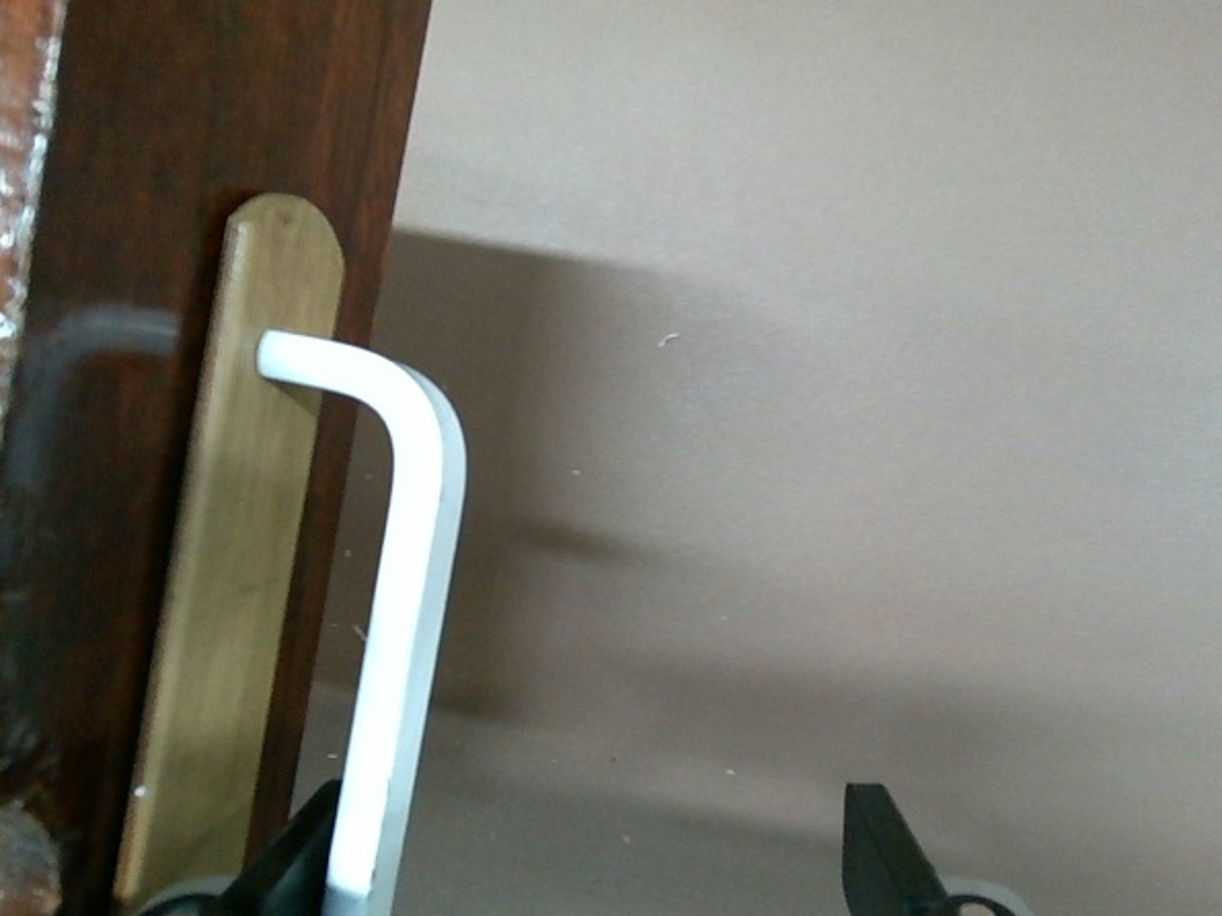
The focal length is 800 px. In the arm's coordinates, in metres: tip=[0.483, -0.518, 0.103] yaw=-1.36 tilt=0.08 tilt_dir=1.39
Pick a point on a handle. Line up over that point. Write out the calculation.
Handle: at (403, 615)
Where the gripper would land: (658, 661)
Error right in the image ≈ -0.023 m
Error up in the image ≈ 0.049 m
Image right, in the arm's axes = (cos(yaw), sin(yaw)) = (cos(-1.36), sin(-1.36)) = (0.209, -0.978)
Image up, in the arm's axes = (-sin(yaw), cos(yaw)) = (0.978, 0.209)
Move = error right × image right + error up × image up = -0.023 × (0.209, -0.978) + 0.049 × (0.978, 0.209) = (0.043, 0.033) m
Target = tip + move = (0.483, -0.518) + (0.043, 0.033) = (0.526, -0.485) m
Distance to move = √(0.043² + 0.033²) = 0.054 m
Lined up before the move (within 0.02 m)? 0.054 ≥ 0.02, so no
